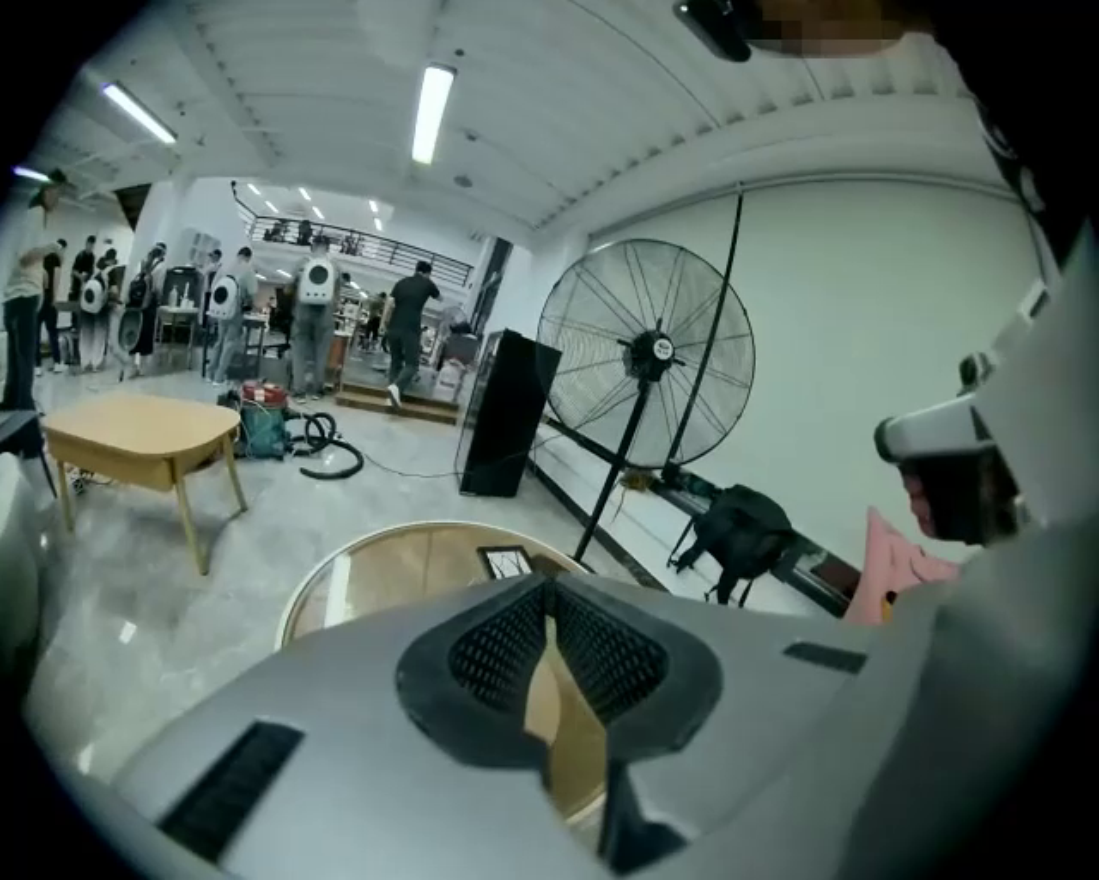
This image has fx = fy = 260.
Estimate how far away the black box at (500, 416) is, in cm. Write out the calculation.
Physical size ~ 46.0 cm
Edge pixels: (474, 408), (536, 427)
Size in the image = sqrt((536 - 474)**2 + (427 - 408)**2) = 65 px
Distance = focal length * physical size / size in the image = 260 * 46.0 / 65 = 184.0 cm
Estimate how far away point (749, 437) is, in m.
1.222
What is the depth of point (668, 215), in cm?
184.1
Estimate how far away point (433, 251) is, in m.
4.443
